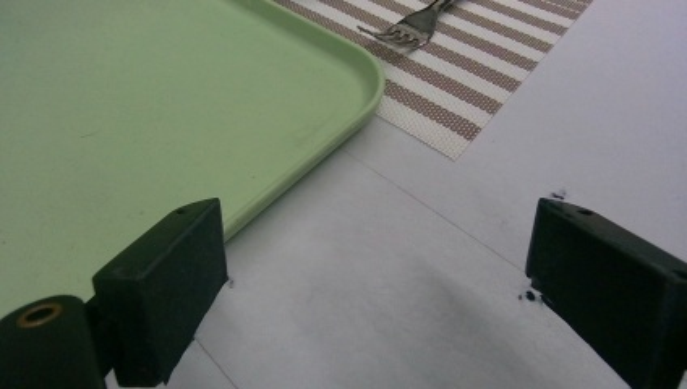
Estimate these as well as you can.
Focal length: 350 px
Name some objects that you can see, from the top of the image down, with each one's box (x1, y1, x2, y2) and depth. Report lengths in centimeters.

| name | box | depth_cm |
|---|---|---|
| striped placemat | [275, 0, 591, 159] | 18.6 |
| green plastic tray | [0, 0, 384, 316] | 16.8 |
| metal fork | [358, 0, 454, 50] | 21.1 |

